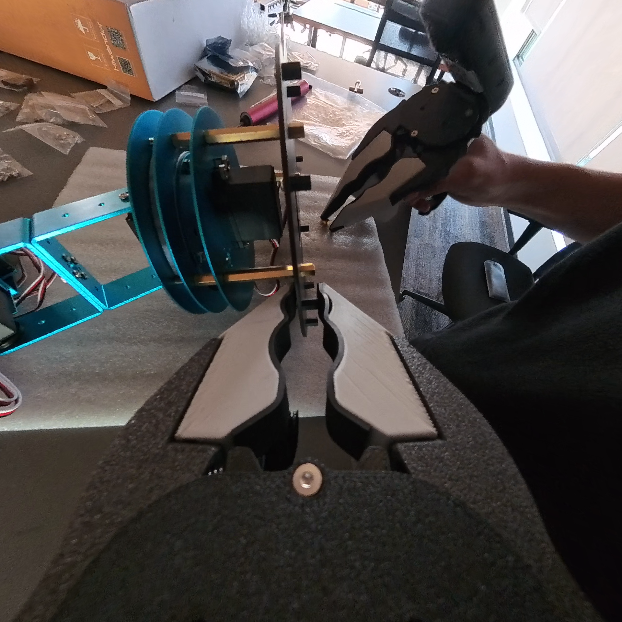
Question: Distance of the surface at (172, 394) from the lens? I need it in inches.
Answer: 2.9 in

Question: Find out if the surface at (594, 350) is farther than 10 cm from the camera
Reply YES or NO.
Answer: YES

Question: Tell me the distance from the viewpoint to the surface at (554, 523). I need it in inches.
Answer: 6.2 in

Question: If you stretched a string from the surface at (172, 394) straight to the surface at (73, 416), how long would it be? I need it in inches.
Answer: 5.8 in

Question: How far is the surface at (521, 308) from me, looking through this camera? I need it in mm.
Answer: 257 mm

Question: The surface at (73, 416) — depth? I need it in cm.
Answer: 16.2 cm

